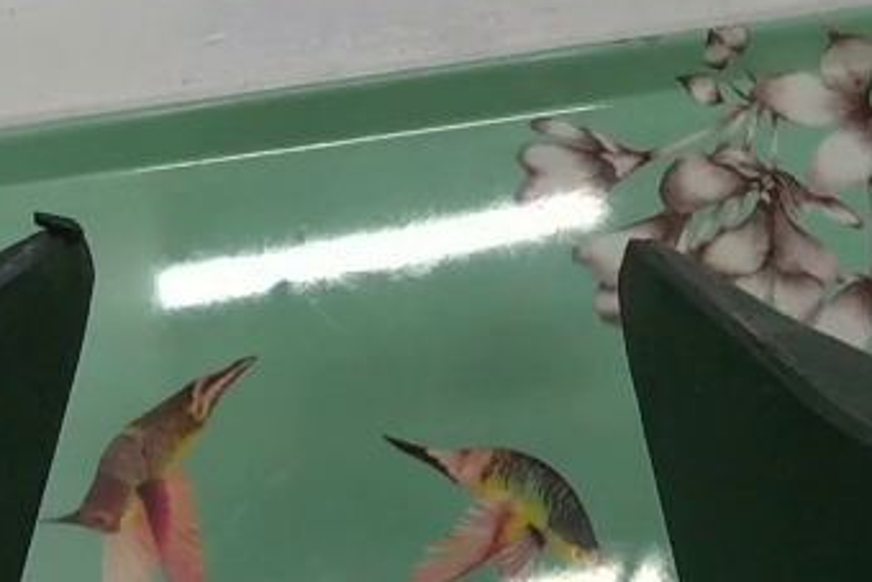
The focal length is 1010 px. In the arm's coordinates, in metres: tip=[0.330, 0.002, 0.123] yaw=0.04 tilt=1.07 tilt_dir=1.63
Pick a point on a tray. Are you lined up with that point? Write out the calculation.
Tray: pixel (355, 273)
Where the gripper would land, going straight down: (383, 288)
Offset right in the image ≈ -0.007 m
Offset up in the image ≈ 0.004 m
Image right, in the arm's axes = (cos(yaw), sin(yaw)) = (cos(0.04), sin(0.04)) = (0.999, 0.040)
Image up, in the arm's axes = (-sin(yaw), cos(yaw)) = (-0.040, 0.999)
Move = offset right · image right + offset up · image up = -0.007 · (0.999, 0.040) + 0.004 · (-0.040, 0.999) = (-0.007, 0.004) m
Target = tip + move = (0.330, 0.002) + (-0.007, 0.004) = (0.323, 0.006) m
Length of the move = √((-0.007)² + 0.004²) = 0.008 m
Lined up (within 0.02 m)? 0.008 < 0.02, so yes
